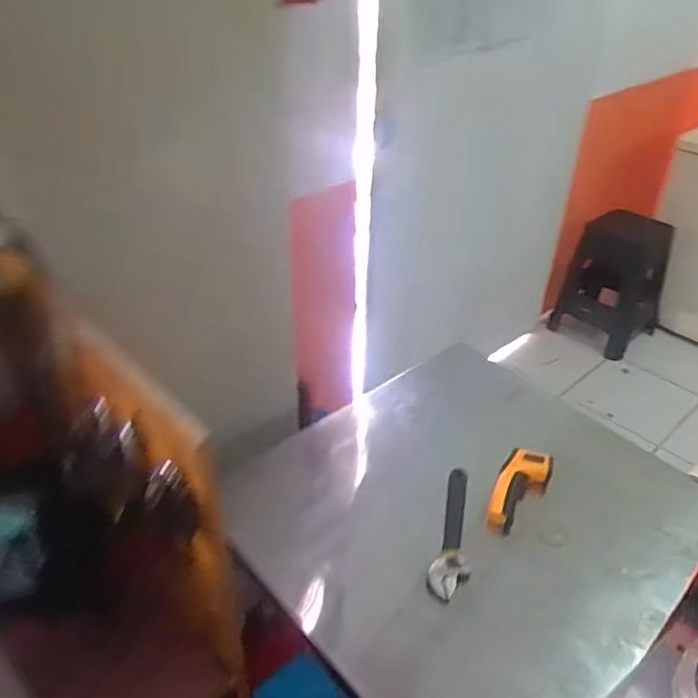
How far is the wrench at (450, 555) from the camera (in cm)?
94.3
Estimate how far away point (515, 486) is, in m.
0.97
